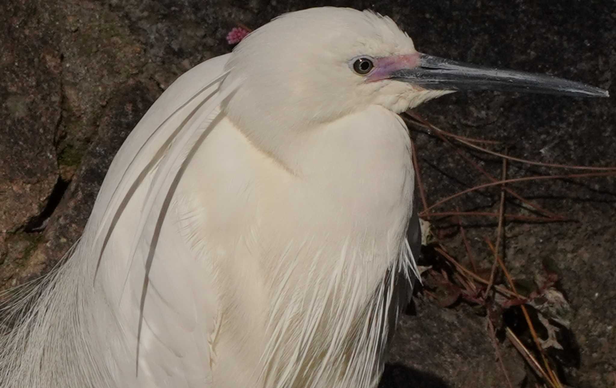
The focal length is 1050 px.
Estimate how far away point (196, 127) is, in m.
0.307
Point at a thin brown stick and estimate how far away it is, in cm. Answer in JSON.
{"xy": [498, 230], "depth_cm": 44.1}
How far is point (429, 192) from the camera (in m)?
0.444
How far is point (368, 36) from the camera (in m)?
0.289
